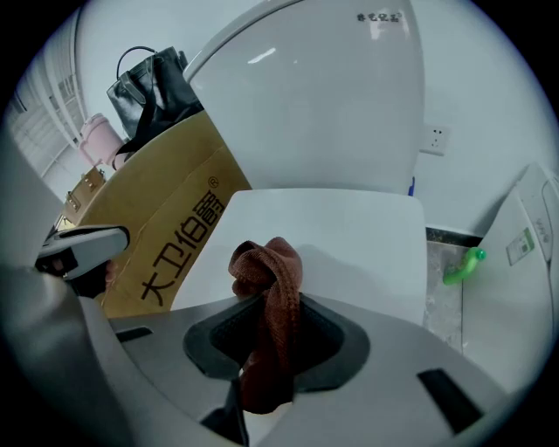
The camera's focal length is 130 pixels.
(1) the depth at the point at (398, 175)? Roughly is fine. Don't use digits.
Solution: one hundred fifty-three millimetres
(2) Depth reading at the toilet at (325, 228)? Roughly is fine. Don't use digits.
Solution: one hundred seventy-one millimetres
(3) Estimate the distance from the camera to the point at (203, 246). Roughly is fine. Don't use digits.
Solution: three hundred forty-six millimetres
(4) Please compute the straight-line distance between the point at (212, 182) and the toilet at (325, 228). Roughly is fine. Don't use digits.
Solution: three hundred thirty-six millimetres
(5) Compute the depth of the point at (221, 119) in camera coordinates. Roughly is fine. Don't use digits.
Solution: one hundred ninety-seven millimetres
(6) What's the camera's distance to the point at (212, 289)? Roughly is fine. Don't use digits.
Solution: one hundred ninety-four millimetres
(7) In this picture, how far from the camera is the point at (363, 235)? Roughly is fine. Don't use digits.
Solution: one hundred forty-six millimetres
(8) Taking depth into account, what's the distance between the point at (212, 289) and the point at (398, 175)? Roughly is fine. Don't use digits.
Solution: three hundred forty-eight millimetres
